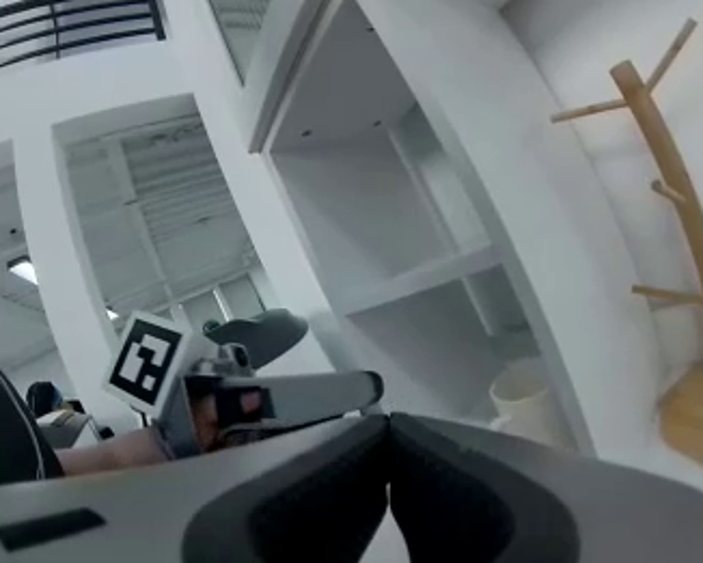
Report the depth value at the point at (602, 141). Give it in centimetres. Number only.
28.1
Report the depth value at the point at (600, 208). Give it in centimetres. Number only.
27.4
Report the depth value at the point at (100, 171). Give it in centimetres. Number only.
189.3
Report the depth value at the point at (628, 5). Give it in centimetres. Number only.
19.3
